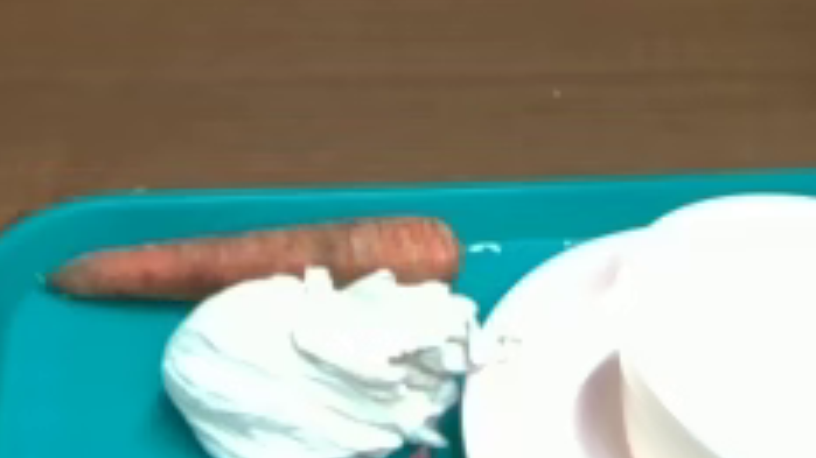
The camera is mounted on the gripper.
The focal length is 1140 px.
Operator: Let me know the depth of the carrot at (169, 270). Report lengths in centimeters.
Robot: 34.9 centimeters
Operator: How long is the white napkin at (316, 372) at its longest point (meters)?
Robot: 0.076 meters
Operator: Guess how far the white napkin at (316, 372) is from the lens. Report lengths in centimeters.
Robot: 28.7 centimeters
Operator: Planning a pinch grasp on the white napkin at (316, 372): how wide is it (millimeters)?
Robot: 52 millimeters
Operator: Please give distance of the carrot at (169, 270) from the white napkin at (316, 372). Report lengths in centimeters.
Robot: 7.7 centimeters
